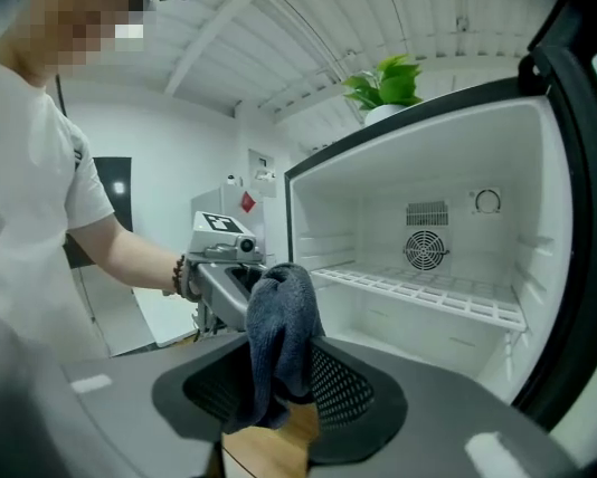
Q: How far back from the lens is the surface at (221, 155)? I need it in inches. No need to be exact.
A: About 73 inches.
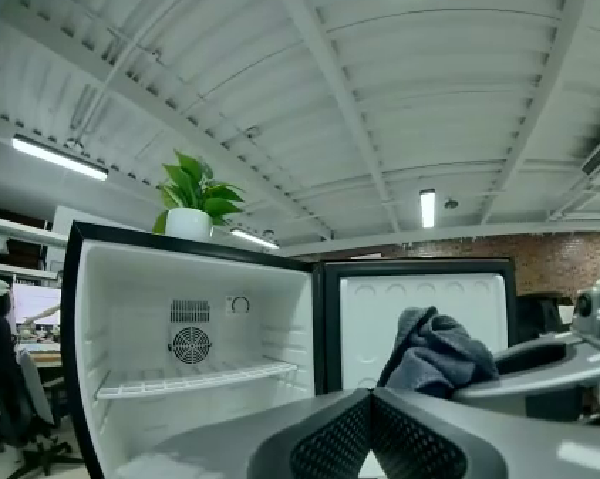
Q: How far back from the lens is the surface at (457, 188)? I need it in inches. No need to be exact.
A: About 104 inches.
